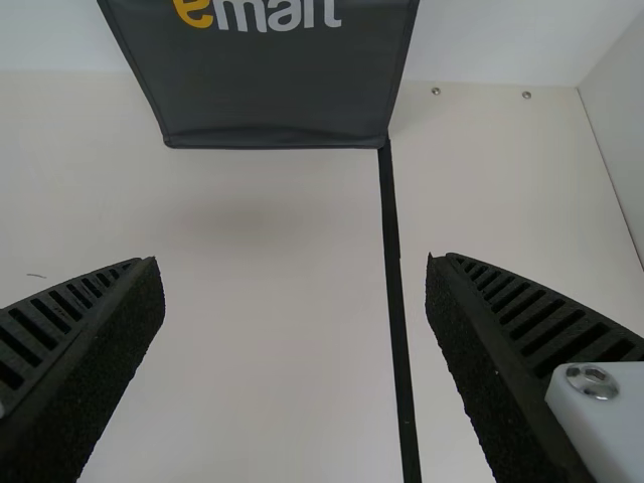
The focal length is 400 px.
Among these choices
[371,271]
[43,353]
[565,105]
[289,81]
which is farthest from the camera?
[565,105]

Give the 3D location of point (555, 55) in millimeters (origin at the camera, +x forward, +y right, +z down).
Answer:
(555, 331, -263)

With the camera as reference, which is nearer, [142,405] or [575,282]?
[142,405]

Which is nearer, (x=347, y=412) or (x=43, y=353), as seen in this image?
(x=43, y=353)

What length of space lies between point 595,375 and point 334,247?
0.413 meters

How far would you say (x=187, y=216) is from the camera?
484mm

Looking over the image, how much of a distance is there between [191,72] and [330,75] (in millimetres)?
147

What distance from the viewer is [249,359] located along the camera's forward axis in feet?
1.364

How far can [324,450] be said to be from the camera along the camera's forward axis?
15.04 inches

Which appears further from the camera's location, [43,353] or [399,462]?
[399,462]

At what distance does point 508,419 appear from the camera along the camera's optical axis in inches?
2.68

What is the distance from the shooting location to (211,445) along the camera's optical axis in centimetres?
38.0

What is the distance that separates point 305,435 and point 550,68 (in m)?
0.599

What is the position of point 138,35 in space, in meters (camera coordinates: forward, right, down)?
(0.378, -0.178, -0.199)

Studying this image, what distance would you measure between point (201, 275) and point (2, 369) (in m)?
0.392

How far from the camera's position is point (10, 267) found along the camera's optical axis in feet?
1.474

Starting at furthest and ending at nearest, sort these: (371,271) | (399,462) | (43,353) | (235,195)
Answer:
(235,195)
(371,271)
(399,462)
(43,353)

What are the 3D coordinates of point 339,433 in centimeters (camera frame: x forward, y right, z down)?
(38.9, 1.7, 19.0)

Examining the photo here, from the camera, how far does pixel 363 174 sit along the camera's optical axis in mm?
521

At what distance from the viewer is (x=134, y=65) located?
416mm

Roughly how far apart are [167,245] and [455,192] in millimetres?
366

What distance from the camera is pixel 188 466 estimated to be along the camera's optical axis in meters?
0.371

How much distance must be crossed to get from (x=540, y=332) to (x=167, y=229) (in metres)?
0.461
